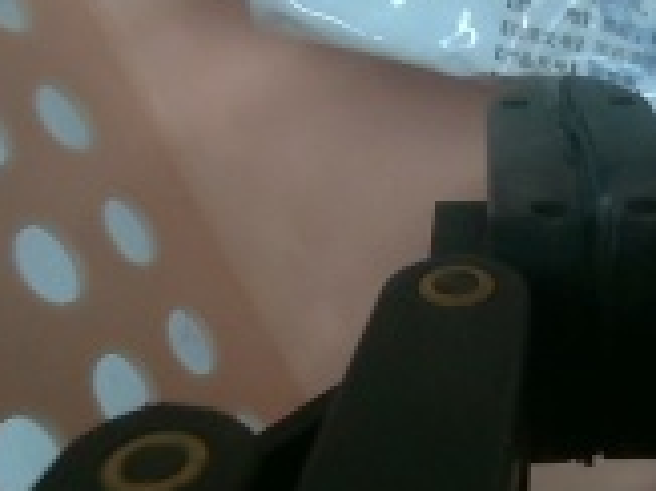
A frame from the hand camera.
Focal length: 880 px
the point at [191, 114] distance to camera: 12.8 cm
camera range to the point at [223, 54]: 12.5 cm
sensor-to-point at [311, 90] distance: 12.3 cm
the point at [191, 114] ↔ the point at [549, 66] distance: 5.1 cm
the point at [328, 211]/the point at [549, 66] farther from lens: the point at [328, 211]
